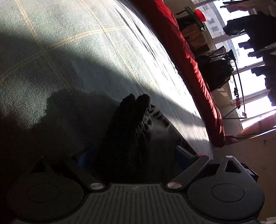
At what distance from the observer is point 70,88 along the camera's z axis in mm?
127

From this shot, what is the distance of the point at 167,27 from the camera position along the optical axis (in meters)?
0.62

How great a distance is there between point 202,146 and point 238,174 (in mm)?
653

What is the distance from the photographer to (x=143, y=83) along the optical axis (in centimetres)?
27.0

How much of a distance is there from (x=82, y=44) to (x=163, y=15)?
0.67 m

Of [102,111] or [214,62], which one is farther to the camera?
[214,62]

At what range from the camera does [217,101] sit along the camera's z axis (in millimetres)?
2716

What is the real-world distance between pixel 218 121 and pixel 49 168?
1290mm

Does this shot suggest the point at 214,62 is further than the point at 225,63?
Yes

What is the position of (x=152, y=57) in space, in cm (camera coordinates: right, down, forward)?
(4.3, -16.5, 37.6)

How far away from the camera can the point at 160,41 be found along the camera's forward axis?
60.3cm

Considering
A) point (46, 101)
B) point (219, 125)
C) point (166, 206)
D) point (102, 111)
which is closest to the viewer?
point (166, 206)

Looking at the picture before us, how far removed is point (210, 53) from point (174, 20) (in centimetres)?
144.1

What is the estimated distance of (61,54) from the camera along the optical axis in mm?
124

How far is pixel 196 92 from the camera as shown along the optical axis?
0.84 metres

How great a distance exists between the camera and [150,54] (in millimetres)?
379

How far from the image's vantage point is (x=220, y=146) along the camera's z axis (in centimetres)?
120.5

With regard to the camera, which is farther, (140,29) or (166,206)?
(140,29)

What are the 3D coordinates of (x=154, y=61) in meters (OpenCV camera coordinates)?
(0.054, -0.160, 0.393)

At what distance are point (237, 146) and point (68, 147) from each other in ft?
8.22

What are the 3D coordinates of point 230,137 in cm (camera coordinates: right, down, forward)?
(171.5, 46.1, 199.7)

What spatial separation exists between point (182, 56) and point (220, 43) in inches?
80.07

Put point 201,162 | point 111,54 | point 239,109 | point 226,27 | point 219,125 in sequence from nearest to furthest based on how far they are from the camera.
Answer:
point 201,162 → point 111,54 → point 219,125 → point 226,27 → point 239,109
